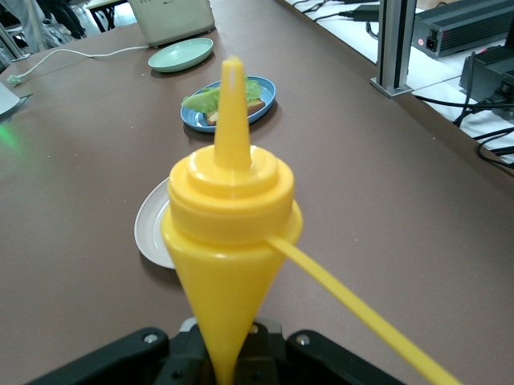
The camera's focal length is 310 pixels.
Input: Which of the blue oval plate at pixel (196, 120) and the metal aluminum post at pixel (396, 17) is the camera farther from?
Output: blue oval plate
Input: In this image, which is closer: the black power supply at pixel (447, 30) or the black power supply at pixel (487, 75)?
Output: black power supply at pixel (487, 75)
